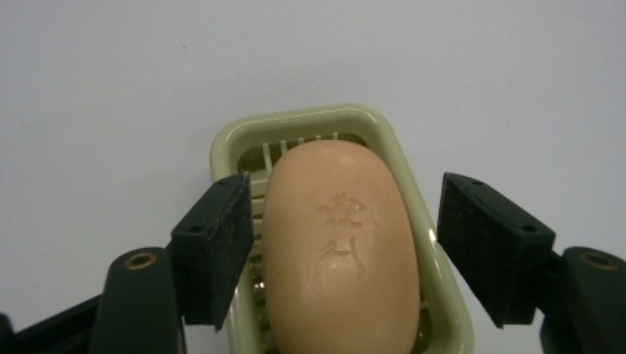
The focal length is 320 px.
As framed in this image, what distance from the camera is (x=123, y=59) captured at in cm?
19.8

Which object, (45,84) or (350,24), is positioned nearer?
(45,84)

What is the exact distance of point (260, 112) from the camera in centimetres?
18.7

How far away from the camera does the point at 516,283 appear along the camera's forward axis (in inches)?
2.67

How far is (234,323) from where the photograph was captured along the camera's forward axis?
108mm

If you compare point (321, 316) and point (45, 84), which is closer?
point (321, 316)

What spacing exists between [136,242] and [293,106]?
0.109 m

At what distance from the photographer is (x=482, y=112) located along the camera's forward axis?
0.652 feet

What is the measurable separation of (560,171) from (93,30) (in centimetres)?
30.1

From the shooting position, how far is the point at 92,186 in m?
0.160

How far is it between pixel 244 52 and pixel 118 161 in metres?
0.101

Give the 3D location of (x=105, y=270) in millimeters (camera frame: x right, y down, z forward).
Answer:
(-93, 42, 142)

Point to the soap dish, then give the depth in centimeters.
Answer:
(384, 133), 14.9 centimeters

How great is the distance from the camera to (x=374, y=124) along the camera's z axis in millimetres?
151

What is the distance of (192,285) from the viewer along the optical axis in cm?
6.8

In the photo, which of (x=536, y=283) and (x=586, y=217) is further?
(x=586, y=217)

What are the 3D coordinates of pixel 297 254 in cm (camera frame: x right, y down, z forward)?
(-0.4, 1.8, 7.5)

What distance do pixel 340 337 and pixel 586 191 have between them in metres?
0.186
